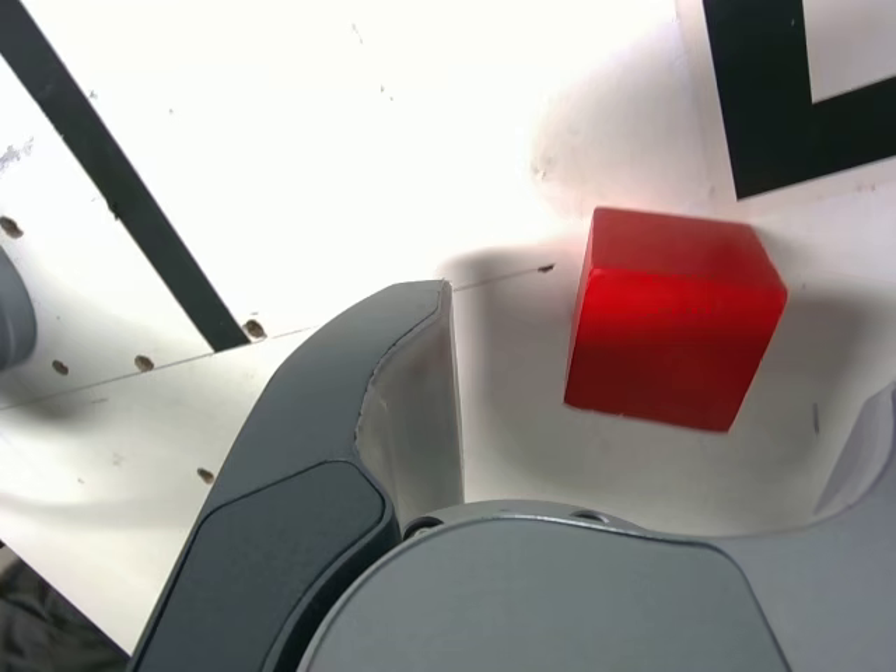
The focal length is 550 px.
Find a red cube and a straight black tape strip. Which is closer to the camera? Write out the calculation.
Red cube: pixel (674, 336), depth ≈ 11.7 cm
Straight black tape strip: pixel (126, 196), depth ≈ 18.7 cm
Depths: 11.7 < 18.7
Answer: red cube
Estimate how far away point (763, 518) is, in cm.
19.2
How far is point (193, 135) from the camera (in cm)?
16.7
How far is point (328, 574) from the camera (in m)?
0.06
